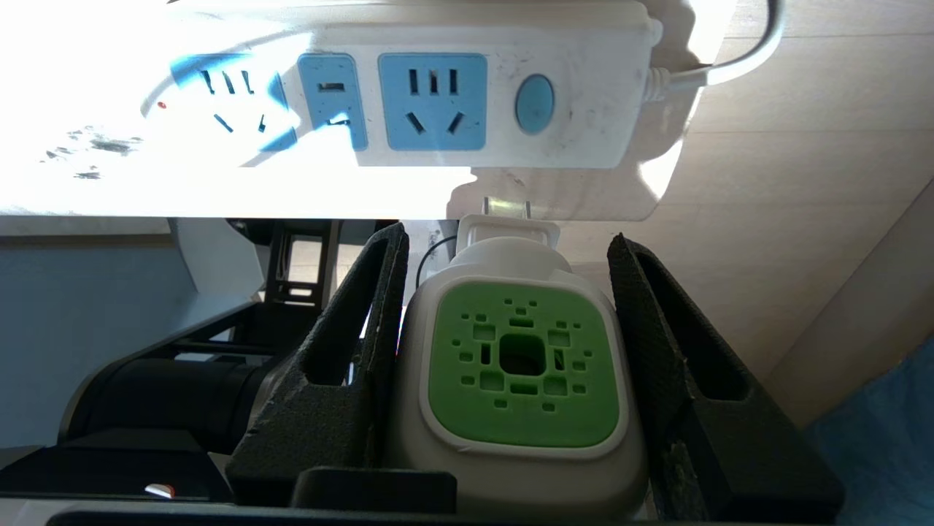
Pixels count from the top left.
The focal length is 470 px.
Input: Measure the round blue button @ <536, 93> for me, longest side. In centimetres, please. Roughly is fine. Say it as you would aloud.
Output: two centimetres
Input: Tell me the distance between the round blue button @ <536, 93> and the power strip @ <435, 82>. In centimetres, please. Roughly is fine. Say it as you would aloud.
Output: three centimetres
